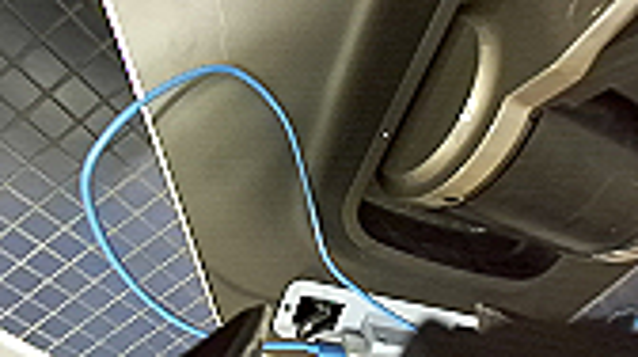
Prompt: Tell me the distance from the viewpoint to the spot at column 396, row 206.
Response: 31.1 centimeters

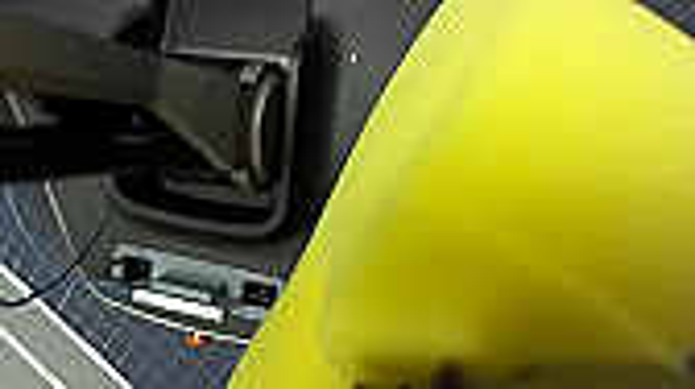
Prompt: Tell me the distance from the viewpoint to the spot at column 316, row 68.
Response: 37.0 centimeters

